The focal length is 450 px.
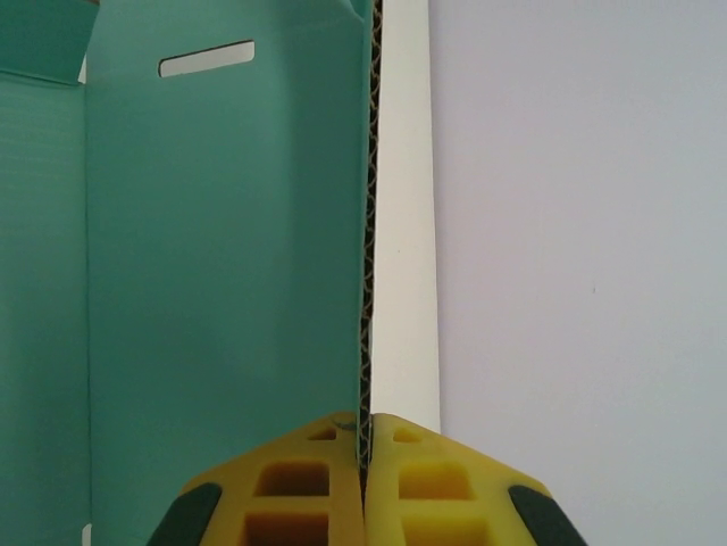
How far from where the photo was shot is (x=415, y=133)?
464 millimetres

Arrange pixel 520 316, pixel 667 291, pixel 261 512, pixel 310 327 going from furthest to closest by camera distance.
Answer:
pixel 520 316, pixel 667 291, pixel 310 327, pixel 261 512

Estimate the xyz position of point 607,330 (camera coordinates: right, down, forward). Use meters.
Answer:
(0.252, 0.061, 0.460)

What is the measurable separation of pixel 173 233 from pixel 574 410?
0.494 m

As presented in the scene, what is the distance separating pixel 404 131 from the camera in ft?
1.440

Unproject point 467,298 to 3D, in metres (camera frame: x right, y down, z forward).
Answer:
(0.121, 0.032, 0.532)

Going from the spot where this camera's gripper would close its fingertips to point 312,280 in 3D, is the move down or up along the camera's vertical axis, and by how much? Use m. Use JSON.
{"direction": "up", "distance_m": 0.033}

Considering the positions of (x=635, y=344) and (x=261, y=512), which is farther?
(x=635, y=344)

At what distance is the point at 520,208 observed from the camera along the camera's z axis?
1.572 ft

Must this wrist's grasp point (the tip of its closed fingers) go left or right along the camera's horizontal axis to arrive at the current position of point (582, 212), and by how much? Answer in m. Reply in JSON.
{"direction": "right", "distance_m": 0.219}

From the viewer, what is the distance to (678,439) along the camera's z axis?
1.455 ft

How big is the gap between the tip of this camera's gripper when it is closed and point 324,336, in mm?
35

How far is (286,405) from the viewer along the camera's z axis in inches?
4.91

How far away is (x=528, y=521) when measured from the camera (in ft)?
0.183

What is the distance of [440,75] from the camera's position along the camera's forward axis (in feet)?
1.610

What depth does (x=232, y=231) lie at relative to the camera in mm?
129

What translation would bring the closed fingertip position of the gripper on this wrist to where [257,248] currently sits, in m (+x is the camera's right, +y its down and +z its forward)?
(-0.032, -0.042, 0.035)

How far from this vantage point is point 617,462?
0.481 meters

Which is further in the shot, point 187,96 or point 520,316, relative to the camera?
point 520,316

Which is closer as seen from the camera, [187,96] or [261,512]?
[261,512]

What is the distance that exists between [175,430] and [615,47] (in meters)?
0.474

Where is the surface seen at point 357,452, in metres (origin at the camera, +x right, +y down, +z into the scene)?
(-0.001, 0.030, 0.073)

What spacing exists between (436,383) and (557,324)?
0.166 m

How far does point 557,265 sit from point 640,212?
3.64 inches

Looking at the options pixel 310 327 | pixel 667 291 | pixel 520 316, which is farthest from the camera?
pixel 520 316

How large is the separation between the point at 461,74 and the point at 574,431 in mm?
418

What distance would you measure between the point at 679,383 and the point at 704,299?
0.088 meters
